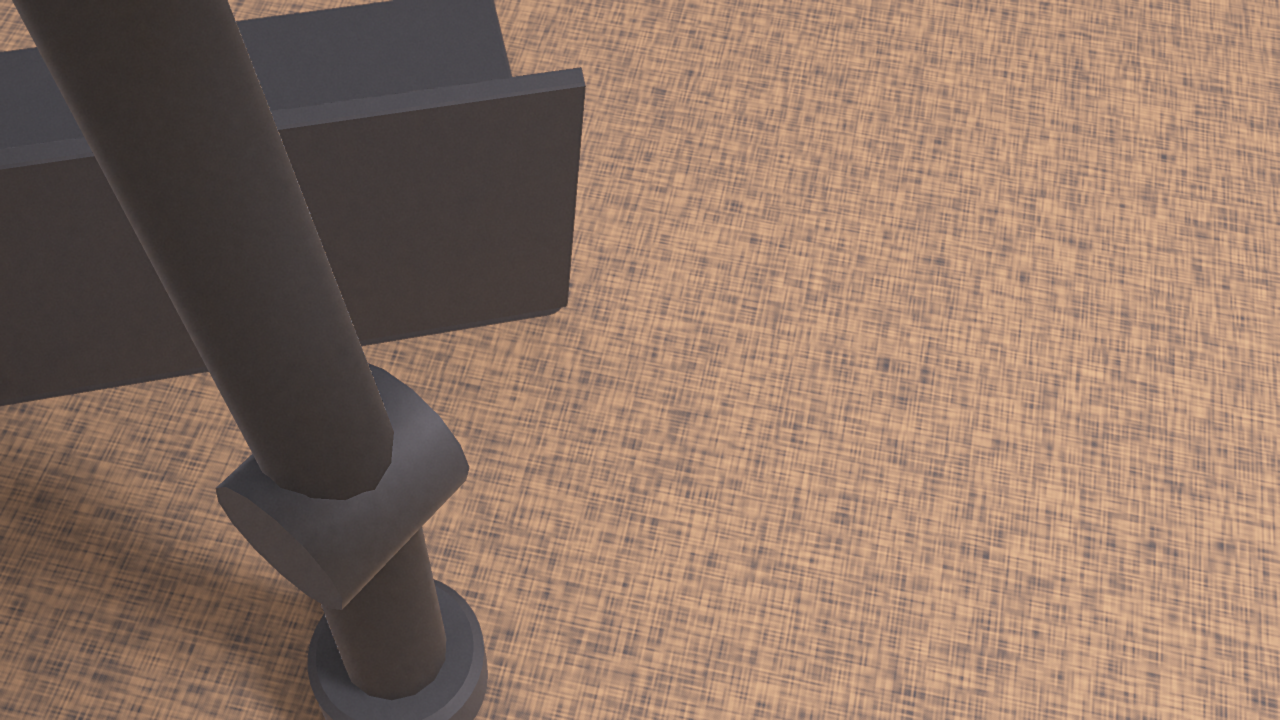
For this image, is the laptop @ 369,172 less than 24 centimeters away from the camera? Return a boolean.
false

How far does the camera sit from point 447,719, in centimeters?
56.7 centimeters

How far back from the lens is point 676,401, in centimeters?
68.8 centimeters

